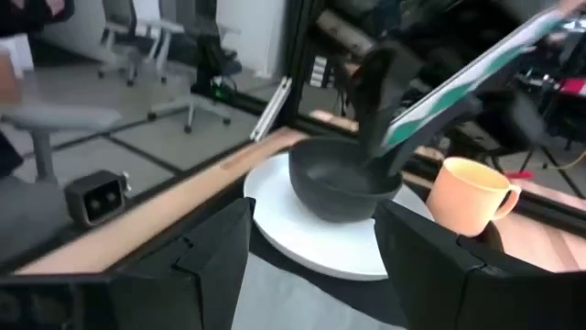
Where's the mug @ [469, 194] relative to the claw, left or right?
right

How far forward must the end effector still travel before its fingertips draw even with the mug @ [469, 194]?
around 24.8 cm

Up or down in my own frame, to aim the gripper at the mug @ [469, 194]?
down

